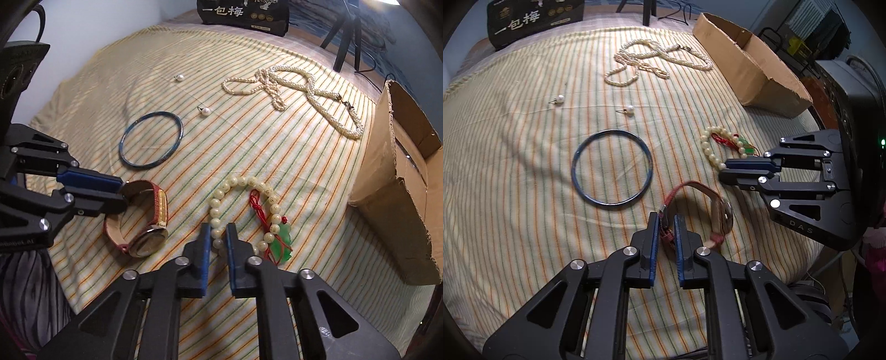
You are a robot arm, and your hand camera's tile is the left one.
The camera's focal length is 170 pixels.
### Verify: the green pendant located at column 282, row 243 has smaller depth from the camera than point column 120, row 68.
Yes

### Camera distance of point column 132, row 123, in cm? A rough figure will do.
17 centimetres

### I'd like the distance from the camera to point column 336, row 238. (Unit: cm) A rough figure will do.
11 centimetres

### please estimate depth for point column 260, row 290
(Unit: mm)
62 millimetres

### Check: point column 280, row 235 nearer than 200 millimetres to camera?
Yes

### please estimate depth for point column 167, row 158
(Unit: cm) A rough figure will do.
14 centimetres

